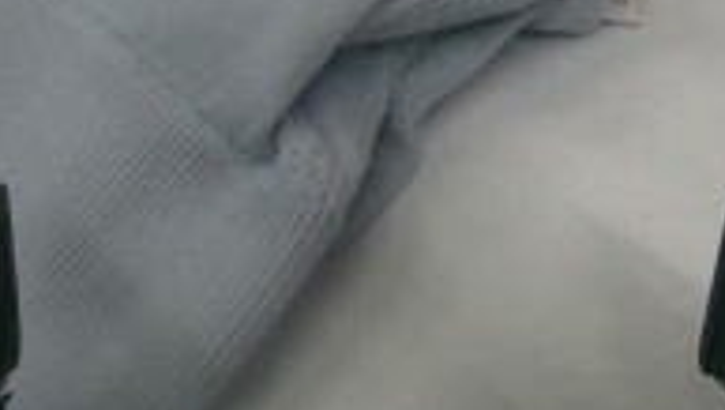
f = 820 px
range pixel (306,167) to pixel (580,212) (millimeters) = 51
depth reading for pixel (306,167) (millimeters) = 134
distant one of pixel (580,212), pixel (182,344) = pixel (580,212)
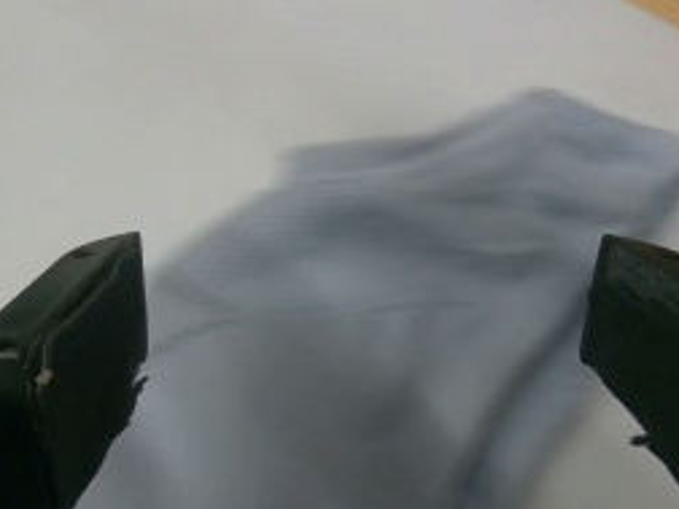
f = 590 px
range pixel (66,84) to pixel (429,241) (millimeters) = 178
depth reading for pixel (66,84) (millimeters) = 252
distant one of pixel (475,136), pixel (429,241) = pixel (475,136)
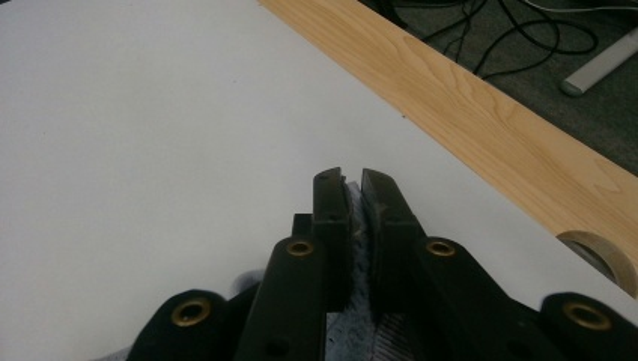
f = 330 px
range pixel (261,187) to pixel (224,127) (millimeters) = 64
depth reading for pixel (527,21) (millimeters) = 1283
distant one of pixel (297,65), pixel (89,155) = pixel (297,65)
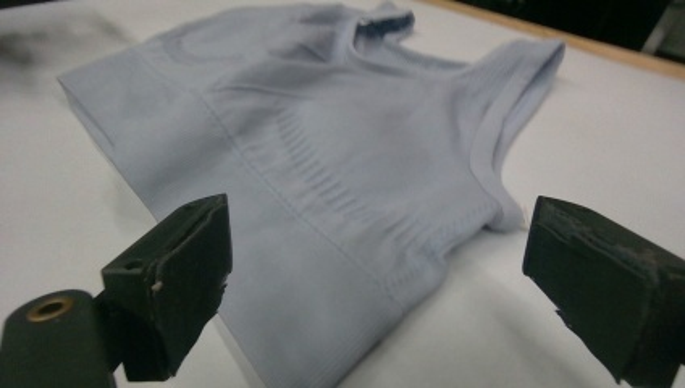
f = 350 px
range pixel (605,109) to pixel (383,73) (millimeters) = 177
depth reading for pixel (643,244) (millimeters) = 68
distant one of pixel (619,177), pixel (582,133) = pixel (582,133)
